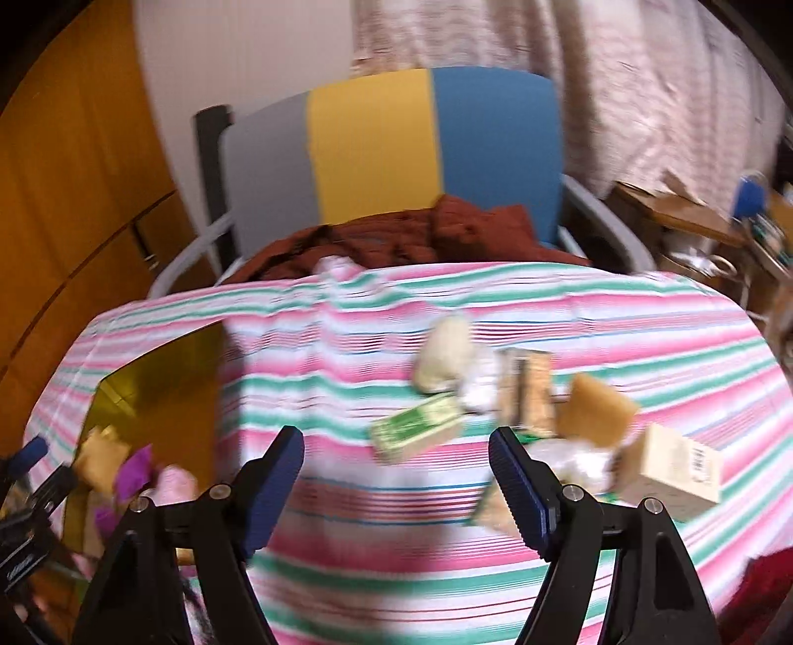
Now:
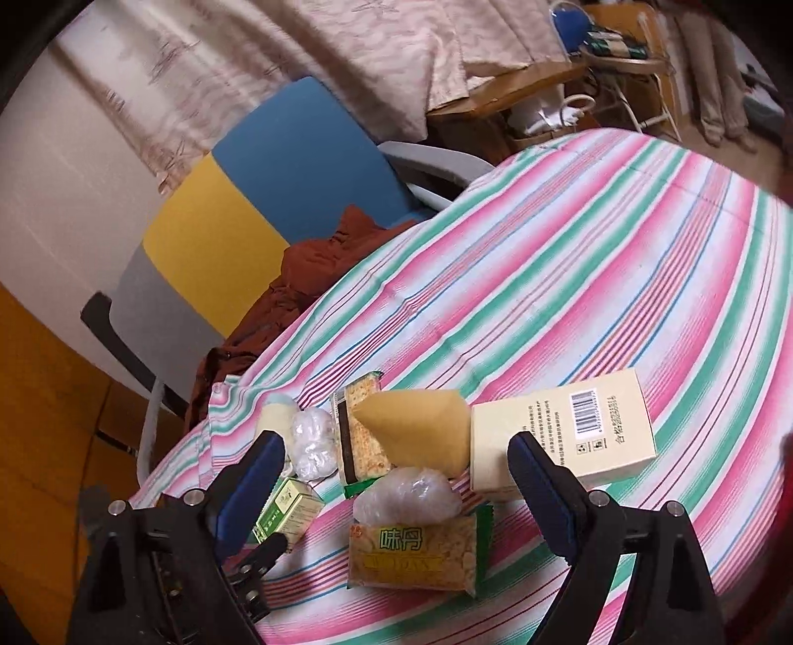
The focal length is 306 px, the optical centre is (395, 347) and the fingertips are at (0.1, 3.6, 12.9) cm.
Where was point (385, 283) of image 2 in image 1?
[569, 294]
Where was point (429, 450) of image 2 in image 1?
[609, 435]
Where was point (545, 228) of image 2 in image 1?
[684, 342]
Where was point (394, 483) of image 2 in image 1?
[584, 445]
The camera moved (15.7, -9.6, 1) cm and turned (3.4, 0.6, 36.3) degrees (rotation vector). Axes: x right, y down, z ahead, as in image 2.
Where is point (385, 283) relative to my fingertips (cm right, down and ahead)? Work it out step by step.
Match in image 1: (569, 294)
Lens distortion: too large to triangulate
Depth by eye ≈ 35.1 cm
Right of the camera = (x - centre x) · depth / focal length = (385 - 395) · 35.1 / 306 = -1.1 cm
Down from the camera = (y - centre y) · depth / focal length = (283 - 347) · 35.1 / 306 = -7.3 cm
From the fingertips = (right, down, depth) - fingertips = (-1.1, -7.3, 35.1) - (0.1, 3.6, 12.9) = (-1.2, -10.9, 22.2) cm
Between the fingers? no
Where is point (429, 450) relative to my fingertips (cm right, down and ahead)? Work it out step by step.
Match in image 1: (609, 435)
Lens distortion: too large to triangulate
Depth by eye ≈ 17.7 cm
Right of the camera ≈ 2.1 cm
Down from the camera ≈ 6.2 cm
From the fingertips = (right, down, depth) - fingertips = (2.1, 6.2, 17.7) - (0.1, 3.6, 12.9) = (2.0, 2.6, 4.8) cm
Between the fingers? no
